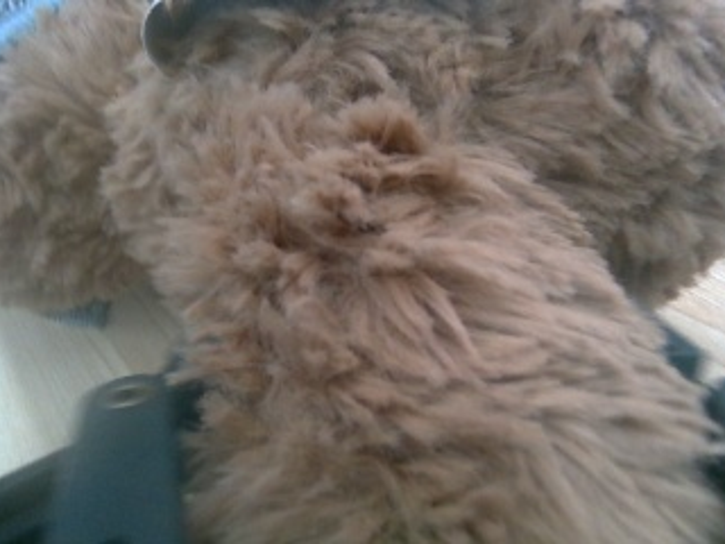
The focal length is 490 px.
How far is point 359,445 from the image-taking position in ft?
0.199

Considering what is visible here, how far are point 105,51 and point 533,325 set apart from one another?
0.101 meters

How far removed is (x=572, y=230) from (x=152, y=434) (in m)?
0.065

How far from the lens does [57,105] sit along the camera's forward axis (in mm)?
106

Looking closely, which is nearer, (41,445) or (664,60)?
(664,60)

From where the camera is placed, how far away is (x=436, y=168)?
0.071 m

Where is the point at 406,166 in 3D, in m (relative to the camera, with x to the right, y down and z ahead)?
(0.006, -0.015, 0.071)

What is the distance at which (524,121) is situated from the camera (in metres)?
0.078

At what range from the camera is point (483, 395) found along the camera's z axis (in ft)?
0.199

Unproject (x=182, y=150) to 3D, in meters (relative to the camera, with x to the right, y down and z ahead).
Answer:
(-0.030, -0.020, 0.083)

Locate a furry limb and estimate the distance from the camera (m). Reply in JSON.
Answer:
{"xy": [399, 316], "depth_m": 0.065}

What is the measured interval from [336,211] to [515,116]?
3.3 cm

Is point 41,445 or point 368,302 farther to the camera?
point 41,445

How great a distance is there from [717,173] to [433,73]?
5.1 cm

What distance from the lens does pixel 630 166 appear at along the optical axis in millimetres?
81

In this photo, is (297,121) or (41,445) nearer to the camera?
(297,121)

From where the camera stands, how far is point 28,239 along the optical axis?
0.401 ft

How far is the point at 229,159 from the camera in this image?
7.8 cm
